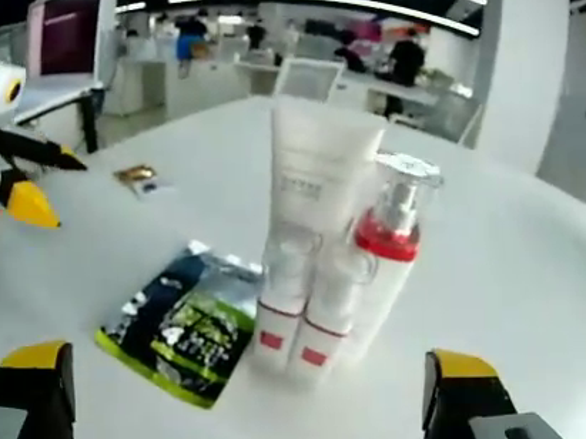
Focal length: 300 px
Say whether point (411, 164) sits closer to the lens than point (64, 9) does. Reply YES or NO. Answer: YES
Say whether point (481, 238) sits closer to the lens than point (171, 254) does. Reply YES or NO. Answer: NO
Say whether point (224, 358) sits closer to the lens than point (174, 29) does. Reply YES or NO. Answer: YES
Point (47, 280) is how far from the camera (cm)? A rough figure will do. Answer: 23 cm
